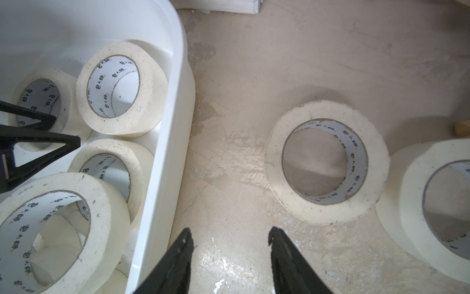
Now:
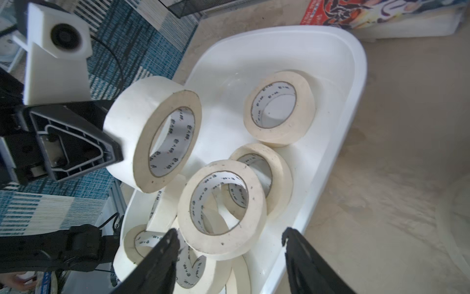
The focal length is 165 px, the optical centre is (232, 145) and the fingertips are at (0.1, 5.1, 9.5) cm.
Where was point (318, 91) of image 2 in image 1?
[166, 66]
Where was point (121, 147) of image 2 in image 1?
out of view
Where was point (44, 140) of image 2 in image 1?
out of view
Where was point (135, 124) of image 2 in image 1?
out of view
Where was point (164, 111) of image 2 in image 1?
out of view
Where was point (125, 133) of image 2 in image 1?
out of view
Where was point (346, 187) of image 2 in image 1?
[207, 161]
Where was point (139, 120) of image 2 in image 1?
out of view
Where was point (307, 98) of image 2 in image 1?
[152, 75]
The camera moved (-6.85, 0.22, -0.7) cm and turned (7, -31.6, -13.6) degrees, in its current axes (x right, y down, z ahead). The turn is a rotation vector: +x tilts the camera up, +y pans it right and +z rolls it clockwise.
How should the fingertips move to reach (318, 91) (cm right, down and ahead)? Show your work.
In image 1: (166, 66)
Lens distortion: small
Corrected for the turn = (166, 66) rotated by (-7, 31.6, 13.6) degrees = (277, 90)
Parallax in x = 277 - 318 = -41 px
Pixels from centre = 277 - 232 = 45 px
Depth = (focal length * move right - pixels from centre * move ahead) / parallax = (165 * (-6.85) - 45 * (-0.7)) / (-41) = (-1130.25 - (-31.5)) / (-41) = -1098.75 / (-41) = 26.8 cm
Right of the camera ≈ 14.0 cm
Down from the camera ≈ -8.1 cm
Offset = (right, down, depth) - fingertips = (14.0, -8.1, 26.8) - (0.1, 5.1, 9.5) = (13.9, -13.2, 17.3) cm
Between the fingers? no
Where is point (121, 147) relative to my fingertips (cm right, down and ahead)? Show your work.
In image 1: out of view, so can't triangulate
Depth ≈ 13.9 cm
Right of the camera = (x - centre x) * depth / focal length = (121 - 232) * 13.9 / 165 = -9.4 cm
Down from the camera = (y - centre y) * depth / focal length = (147 - 145) * 13.9 / 165 = 0.2 cm
Offset = (right, down, depth) - fingertips = (-9.4, 0.2, 13.9) - (0.1, 5.1, 9.5) = (-9.5, -4.9, 4.4) cm
Between the fingers? no
